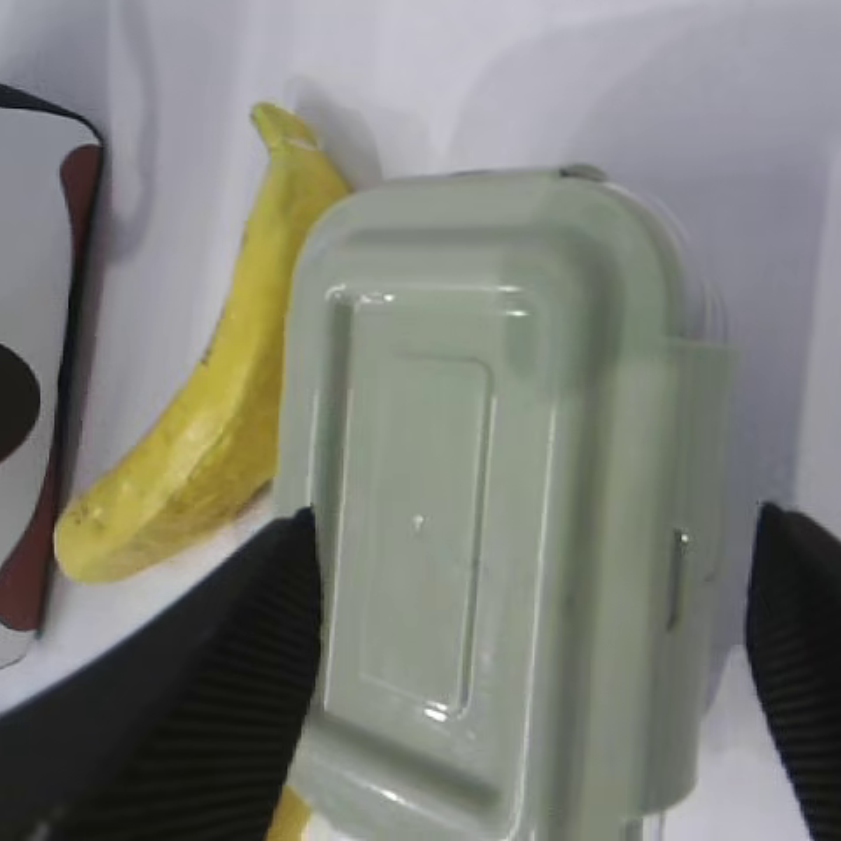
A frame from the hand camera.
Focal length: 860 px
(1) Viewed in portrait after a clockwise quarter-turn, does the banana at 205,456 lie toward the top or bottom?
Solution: Top
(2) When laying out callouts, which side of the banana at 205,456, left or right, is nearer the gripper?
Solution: Right
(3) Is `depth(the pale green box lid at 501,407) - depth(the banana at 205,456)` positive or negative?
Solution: Negative
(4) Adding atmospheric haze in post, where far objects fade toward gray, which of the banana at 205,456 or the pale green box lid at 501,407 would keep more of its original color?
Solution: The pale green box lid
